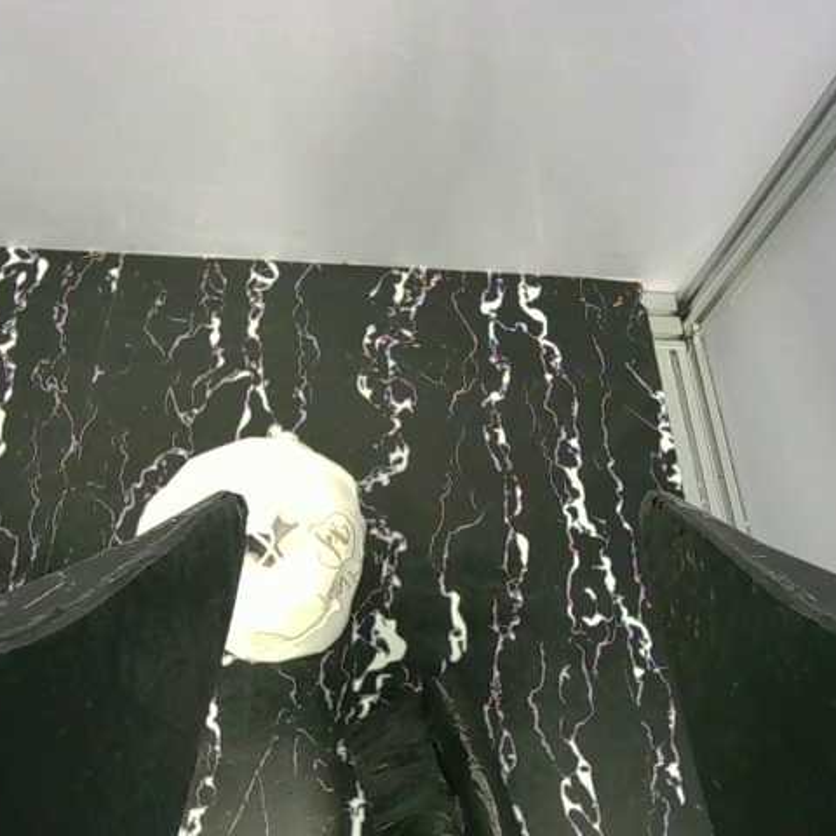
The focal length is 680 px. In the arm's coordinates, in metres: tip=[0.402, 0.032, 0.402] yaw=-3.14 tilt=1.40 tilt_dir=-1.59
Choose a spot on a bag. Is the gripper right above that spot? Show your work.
Bag: at (303, 556)
Going straight down, the gripper lands at: (390, 727)
Gap right in the picture ≈ -0.061 m
Gap up in the picture ≈ 0.088 m
Picture right, in the arm's axes = (cos(yaw), sin(yaw)) = (cos(-3.14), sin(-3.14)) = (-1.000, -0.002)
Picture up, in the arm's axes = (-sin(yaw), cos(yaw)) = (0.002, -1.000)
Move = gap right × picture right + gap up × picture up = -0.061 × (-1.000, -0.002) + 0.088 × (0.002, -1.000) = (0.061, -0.088) m
Target = tip + move = (0.402, 0.032) + (0.061, -0.088) = (0.463, -0.056) m
Distance to move = √(0.061² + (-0.088)²) = 0.107 m
Lined up (within 0.02 m)? 0.107 ≥ 0.02, so no
